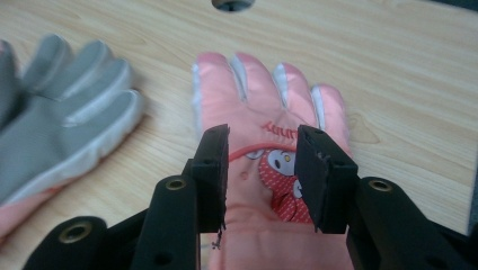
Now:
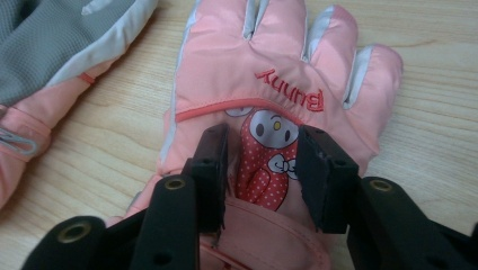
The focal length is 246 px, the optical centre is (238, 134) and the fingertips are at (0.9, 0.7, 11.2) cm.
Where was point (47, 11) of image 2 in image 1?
[31, 123]
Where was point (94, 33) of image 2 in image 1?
[68, 149]
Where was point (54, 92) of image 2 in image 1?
[14, 208]
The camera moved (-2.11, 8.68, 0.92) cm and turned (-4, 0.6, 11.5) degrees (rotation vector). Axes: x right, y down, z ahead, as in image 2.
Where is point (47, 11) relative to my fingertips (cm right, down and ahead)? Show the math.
Same point in image 1: (31, 123)
Lens distortion: small
Corrected for the turn = (31, 123) rotated by (4, -0.6, -11.5) degrees = (27, 148)
Parallax in y = 148 - 11 = 137 px
Pixels from centre = 148 - 134 = 14 px
Depth = (focal length * move down - pixels from centre * move ahead) / parallax = (246 * 8.68 - 14 * 0.92) / 137 = (2135.28 - 12.88) / 137 = 2122.4 / 137 = 15.5 cm
Right of the camera = (x - centre x) * depth / focal length = (47 - 238) * 15.5 / 246 = -12.0 cm
Down from the camera = (y - centre y) * depth / focal length = (11 - 134) * 15.5 / 246 = -7.8 cm
Offset = (right, down, depth) - fingertips = (-12.0, -7.8, 15.5) - (0.9, 0.7, 11.2) = (-12.9, -8.5, 4.3) cm
Between the fingers? no
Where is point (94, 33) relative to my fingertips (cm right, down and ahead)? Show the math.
Same point in image 1: (68, 149)
Lens distortion: small
Corrected for the turn = (68, 149) rotated by (4, -0.6, -11.5) degrees = (70, 166)
Parallax in y = 166 - 33 = 133 px
Pixels from centre = 166 - 134 = 32 px
Depth = (focal length * move down - pixels from centre * move ahead) / parallax = (246 * 8.68 - 32 * 0.92) / 133 = (2135.28 - 29.44) / 133 = 2105.84 / 133 = 15.8 cm
Right of the camera ≈ -9.3 cm
Down from the camera ≈ -6.7 cm
Offset = (right, down, depth) - fingertips = (-9.3, -6.7, 15.8) - (0.9, 0.7, 11.2) = (-10.2, -7.4, 4.6) cm
Between the fingers? no
